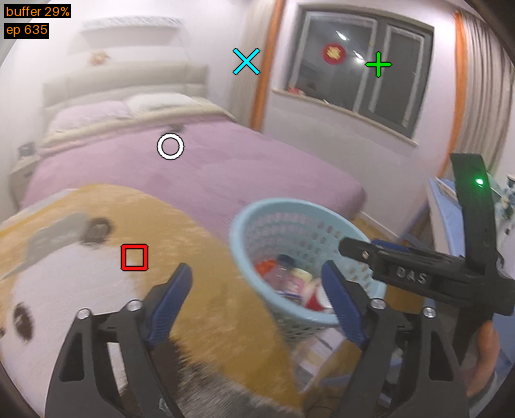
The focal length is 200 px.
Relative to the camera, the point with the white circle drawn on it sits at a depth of 98 centimeters.
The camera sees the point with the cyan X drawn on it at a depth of 189 centimeters.
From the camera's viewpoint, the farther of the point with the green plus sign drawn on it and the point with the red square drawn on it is the point with the green plus sign drawn on it.
